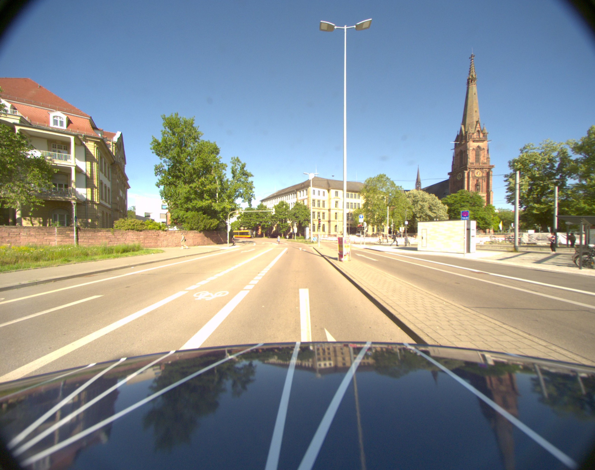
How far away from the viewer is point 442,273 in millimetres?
9211

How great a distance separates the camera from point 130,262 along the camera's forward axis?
1306 centimetres

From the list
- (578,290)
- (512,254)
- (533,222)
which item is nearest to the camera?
(578,290)

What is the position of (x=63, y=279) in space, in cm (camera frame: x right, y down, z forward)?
(-948, 169, 842)

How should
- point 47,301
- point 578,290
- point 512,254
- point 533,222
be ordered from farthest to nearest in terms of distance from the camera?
point 533,222 > point 512,254 > point 578,290 > point 47,301

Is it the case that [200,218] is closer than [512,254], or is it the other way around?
[512,254]

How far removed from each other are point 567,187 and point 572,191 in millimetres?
6538

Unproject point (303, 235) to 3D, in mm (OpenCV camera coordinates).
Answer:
(1704, -520, 70056)

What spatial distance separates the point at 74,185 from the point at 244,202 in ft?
70.5

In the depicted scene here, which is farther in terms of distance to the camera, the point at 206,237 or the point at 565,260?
the point at 206,237

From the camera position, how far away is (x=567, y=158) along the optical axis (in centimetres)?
4136

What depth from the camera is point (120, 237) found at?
891 inches

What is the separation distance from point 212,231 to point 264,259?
22.7m

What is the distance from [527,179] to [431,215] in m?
27.3

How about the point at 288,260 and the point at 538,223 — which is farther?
the point at 538,223

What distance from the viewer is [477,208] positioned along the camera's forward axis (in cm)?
7419

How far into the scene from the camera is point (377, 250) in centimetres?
2161

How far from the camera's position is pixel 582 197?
3635 centimetres

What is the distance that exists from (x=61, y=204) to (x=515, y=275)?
45.6m

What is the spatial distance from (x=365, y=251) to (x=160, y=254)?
1882 centimetres

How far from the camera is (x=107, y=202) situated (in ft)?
119

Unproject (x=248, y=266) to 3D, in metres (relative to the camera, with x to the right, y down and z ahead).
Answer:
(-2.84, 1.63, 11.72)

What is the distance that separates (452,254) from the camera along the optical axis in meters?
17.3
